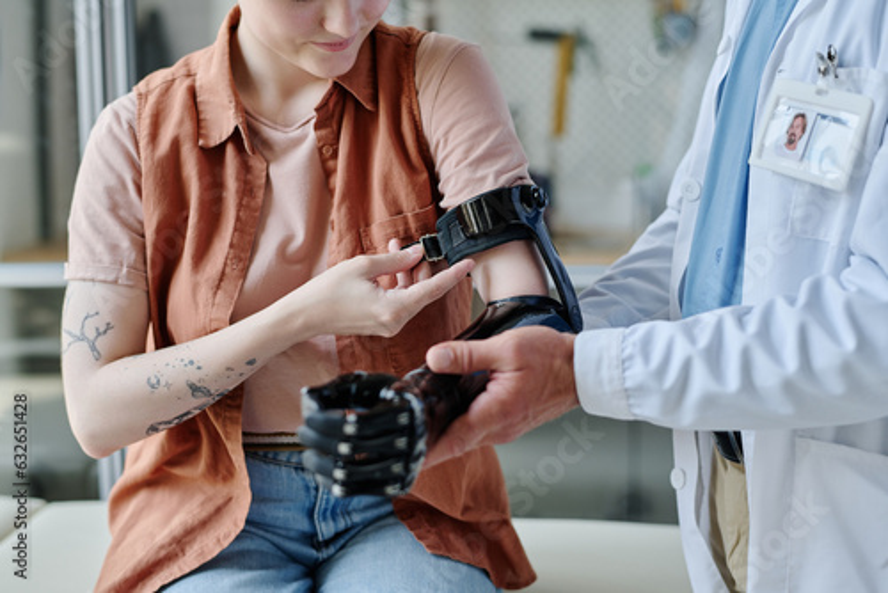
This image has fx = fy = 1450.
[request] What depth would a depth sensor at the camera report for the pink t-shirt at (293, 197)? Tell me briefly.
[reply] The depth is 4.5 feet.
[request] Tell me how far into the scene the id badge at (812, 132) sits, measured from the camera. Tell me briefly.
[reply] Close to 4.0 feet.
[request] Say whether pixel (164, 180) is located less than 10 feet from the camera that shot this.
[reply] yes
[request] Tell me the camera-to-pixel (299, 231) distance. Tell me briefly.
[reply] Approximately 4.5 feet.
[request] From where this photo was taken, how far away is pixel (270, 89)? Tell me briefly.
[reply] 4.6 feet.
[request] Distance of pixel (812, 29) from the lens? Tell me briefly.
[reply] It's 4.1 feet away.
